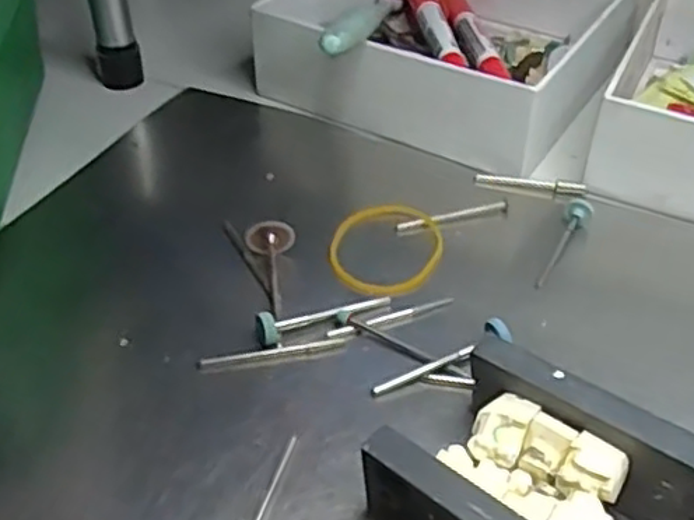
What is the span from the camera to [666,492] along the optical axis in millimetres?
185

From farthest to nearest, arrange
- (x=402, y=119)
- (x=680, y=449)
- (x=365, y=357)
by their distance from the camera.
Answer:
(x=402, y=119)
(x=365, y=357)
(x=680, y=449)

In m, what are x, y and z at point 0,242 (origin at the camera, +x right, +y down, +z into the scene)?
(-0.119, -0.006, 0.285)

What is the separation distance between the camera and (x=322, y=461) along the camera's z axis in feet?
0.709

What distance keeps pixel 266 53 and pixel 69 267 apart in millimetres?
126

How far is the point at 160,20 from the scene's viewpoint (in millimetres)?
529

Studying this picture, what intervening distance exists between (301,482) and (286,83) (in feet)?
0.661

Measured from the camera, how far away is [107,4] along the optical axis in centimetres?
35.0

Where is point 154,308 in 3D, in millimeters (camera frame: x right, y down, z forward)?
(-76, 19, 326)

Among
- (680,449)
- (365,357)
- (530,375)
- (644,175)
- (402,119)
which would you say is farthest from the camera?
(402,119)

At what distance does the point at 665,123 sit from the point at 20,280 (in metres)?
0.231

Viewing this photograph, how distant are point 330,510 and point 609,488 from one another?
0.068m

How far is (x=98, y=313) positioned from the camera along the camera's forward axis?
1.011 feet

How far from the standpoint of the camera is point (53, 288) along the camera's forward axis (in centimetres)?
29.5

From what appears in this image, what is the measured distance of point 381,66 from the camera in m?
0.321

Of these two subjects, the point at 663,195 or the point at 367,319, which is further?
the point at 663,195

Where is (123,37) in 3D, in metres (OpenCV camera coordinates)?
(-0.098, -0.099, 0.363)

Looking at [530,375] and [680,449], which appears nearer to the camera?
[680,449]

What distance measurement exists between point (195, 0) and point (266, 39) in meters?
0.223

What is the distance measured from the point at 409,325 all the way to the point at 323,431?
0.049 meters

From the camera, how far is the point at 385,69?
321 mm

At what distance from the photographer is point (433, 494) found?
0.578 feet

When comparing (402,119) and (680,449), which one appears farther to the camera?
(402,119)
